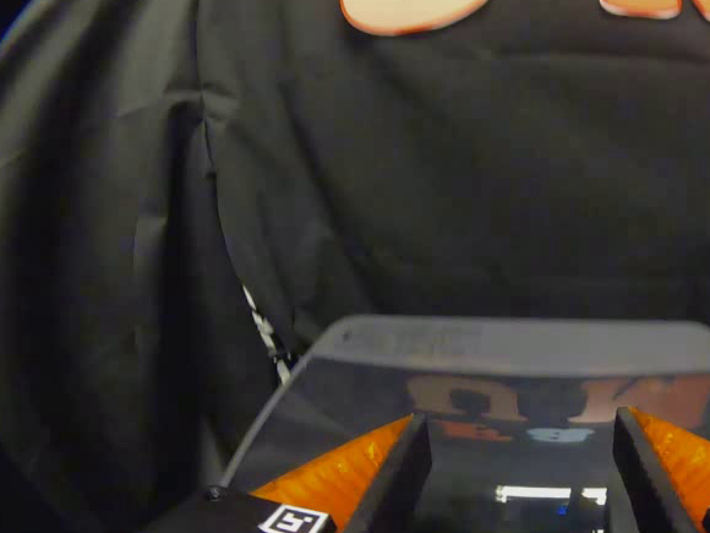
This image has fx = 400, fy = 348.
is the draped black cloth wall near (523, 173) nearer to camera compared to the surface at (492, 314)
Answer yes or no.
yes
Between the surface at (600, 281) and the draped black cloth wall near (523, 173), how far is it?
approx. 9.3 inches
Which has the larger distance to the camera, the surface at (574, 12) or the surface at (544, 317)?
the surface at (544, 317)
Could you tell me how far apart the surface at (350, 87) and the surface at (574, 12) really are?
approx. 15.5 inches
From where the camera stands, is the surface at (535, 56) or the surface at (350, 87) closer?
the surface at (535, 56)
